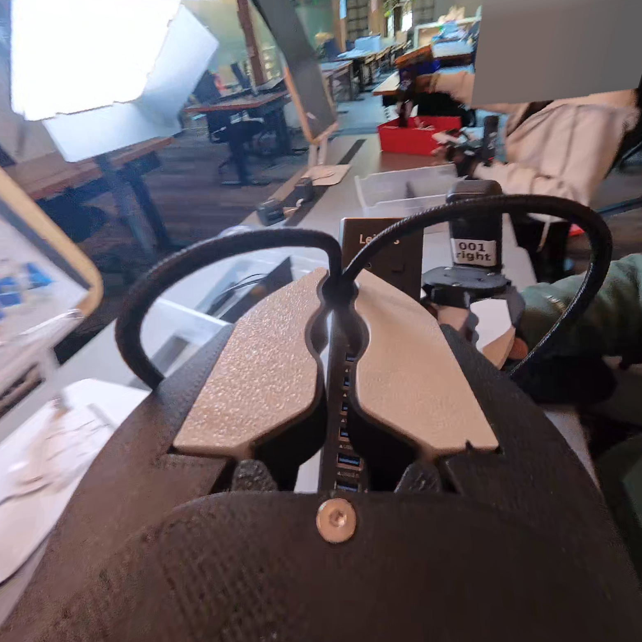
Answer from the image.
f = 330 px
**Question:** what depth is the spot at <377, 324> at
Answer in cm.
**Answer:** 9.4 centimetres, roughly.

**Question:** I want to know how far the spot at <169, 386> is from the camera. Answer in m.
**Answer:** It's 0.080 metres away.

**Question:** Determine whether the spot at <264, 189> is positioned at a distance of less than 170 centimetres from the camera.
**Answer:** No

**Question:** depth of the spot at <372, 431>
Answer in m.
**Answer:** 0.071 metres from the camera.

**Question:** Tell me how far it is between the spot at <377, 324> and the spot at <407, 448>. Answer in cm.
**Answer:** Looks like 3.7 centimetres.

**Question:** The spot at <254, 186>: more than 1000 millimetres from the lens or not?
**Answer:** Yes

